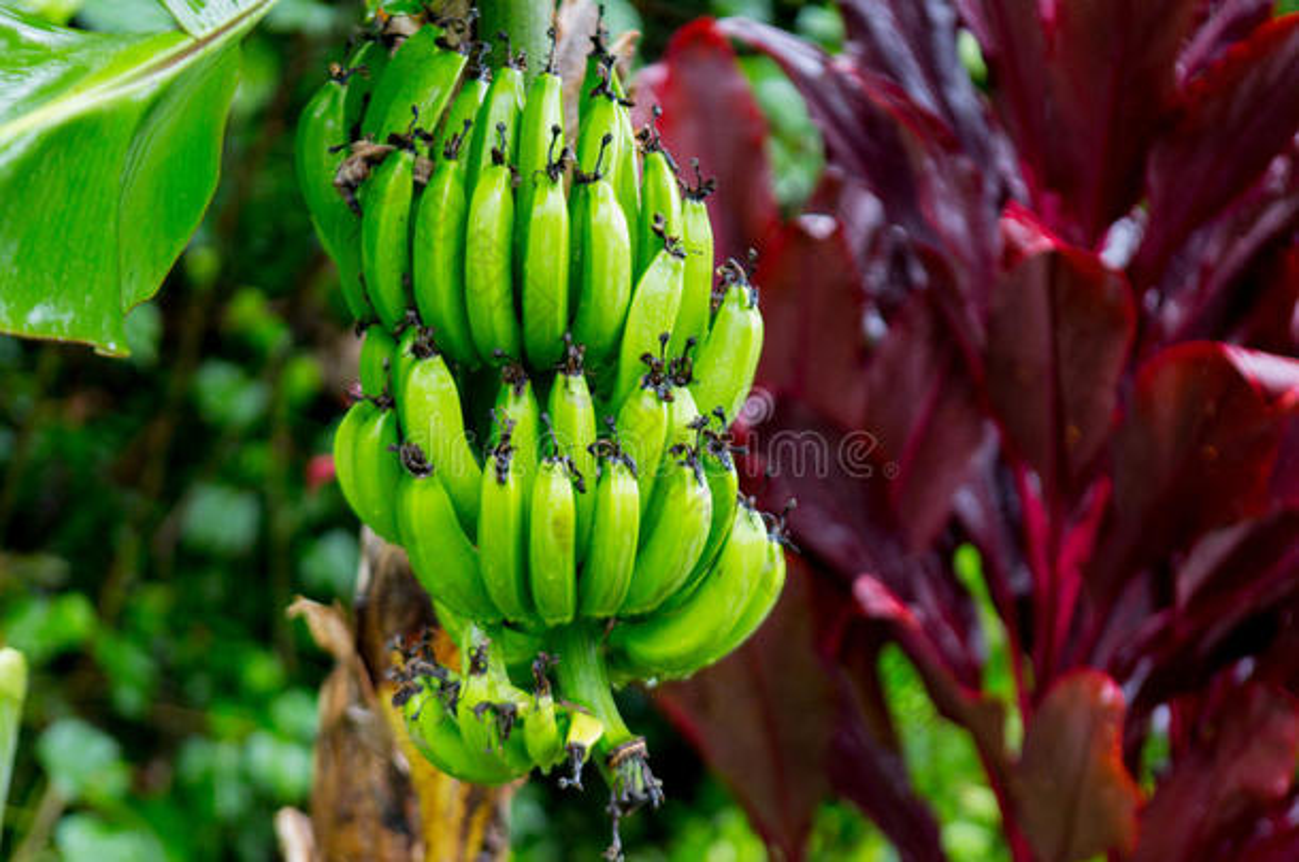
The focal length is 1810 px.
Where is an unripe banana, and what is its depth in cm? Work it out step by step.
Pixel: (320, 181)
Edge pixels: (333, 71), (352, 316)
Span in the image = sqrt((352 - 333)^2 + (316 - 71)^2) = 246 px
Actual span: about 12.8 cm
Distance = focal length * actual span / span in the image = 1810 * 12.8 / 246 = 94.2 cm
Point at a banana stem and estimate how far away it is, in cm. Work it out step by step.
Pixel: (588, 680)
Edge pixels: (565, 626), (616, 746)
Span in the image = sqrt((616 - 565)^2 + (746 - 626)^2) = 130 px
Actual span: about 6.7 cm
Distance = focal length * actual span / span in the image = 1810 * 6.7 / 130 = 93.3 cm
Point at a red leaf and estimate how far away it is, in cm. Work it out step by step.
Pixel: (1059, 360)
Edge pixels: (1053, 503), (1063, 247)
Span in the image = sqrt((1063 - 1053)^2 + (503 - 247)^2) = 256 px
Actual span: about 18.1 cm
Distance = focal length * actual span / span in the image = 1810 * 18.1 / 256 = 128.0 cm
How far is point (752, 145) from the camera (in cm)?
147.9
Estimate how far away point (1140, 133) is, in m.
1.339
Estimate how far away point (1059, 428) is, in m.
1.300
